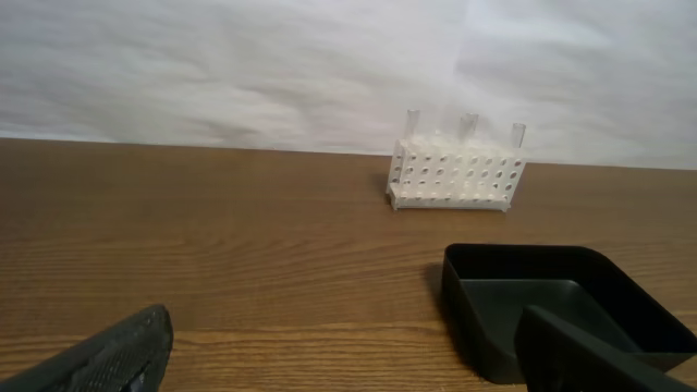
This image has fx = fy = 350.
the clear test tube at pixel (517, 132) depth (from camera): 26.0 inches
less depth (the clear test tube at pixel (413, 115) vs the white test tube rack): The white test tube rack
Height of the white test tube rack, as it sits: 3.5 inches
